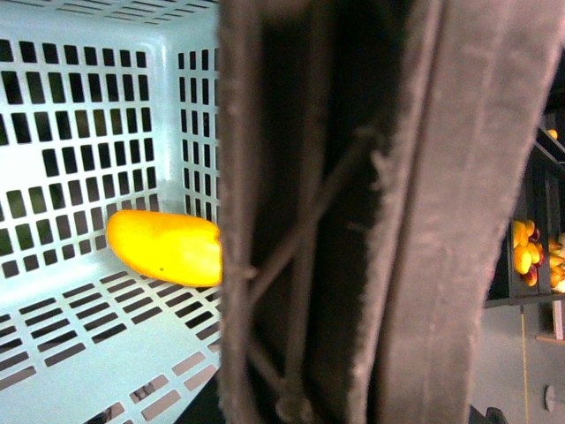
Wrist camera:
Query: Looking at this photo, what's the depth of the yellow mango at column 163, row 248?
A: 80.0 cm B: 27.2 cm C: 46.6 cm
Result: B
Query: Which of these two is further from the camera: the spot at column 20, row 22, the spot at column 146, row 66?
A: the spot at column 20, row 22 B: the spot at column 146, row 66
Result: B
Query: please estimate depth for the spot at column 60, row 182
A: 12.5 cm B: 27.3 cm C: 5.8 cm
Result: B
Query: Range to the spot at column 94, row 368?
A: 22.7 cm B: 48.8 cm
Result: A
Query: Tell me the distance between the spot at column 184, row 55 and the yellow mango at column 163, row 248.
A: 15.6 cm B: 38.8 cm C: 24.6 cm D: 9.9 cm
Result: A
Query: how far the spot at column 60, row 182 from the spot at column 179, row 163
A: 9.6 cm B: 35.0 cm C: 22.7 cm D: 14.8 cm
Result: A
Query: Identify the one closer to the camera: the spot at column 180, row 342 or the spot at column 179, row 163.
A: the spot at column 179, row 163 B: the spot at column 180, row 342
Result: B
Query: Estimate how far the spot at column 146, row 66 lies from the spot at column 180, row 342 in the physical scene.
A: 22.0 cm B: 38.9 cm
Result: A
